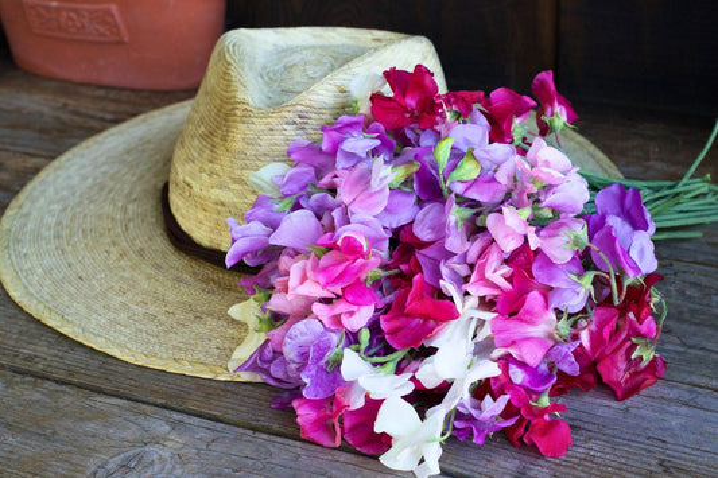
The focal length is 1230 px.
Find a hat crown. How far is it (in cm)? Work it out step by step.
Location: (271, 111)
Edge pixels: (169, 197), (373, 30)
Apparent size = sqrt((373 - 169)^2 + (197 - 30)^2) = 264 px
Real size: about 18.1 cm
Distance from the camera = focal length * real size / apparent size = 1230 * 18.1 / 264 = 84.3 cm
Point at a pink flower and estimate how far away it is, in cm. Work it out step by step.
Location: (416, 315)
Edge pixels: (387, 339), (443, 299)
Apparent size = sqrt((443 - 387)^2 + (339 - 299)^2) = 69 px
Real size: about 3.8 cm
Distance from the camera = focal length * real size / apparent size = 1230 * 3.8 / 69 = 67.7 cm
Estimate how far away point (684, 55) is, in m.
1.094
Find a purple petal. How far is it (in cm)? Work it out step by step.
Location: (298, 230)
Edge pixels: (270, 241), (319, 224)
Apparent size = sqrt((319 - 270)^2 + (241 - 224)^2) = 52 px
Real size: about 3.0 cm
Distance from the camera = focal length * real size / apparent size = 1230 * 3.0 / 52 = 71.0 cm
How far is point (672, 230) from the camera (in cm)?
92.2
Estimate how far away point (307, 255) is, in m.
0.701
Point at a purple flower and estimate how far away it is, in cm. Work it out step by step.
Location: (623, 232)
Edge pixels: (609, 186), (635, 276)
Apparent size = sqrt((635 - 609)^2 + (276 - 186)^2) = 94 px
Real size: about 5.3 cm
Distance from the camera = focal length * real size / apparent size = 1230 * 5.3 / 94 = 69.4 cm
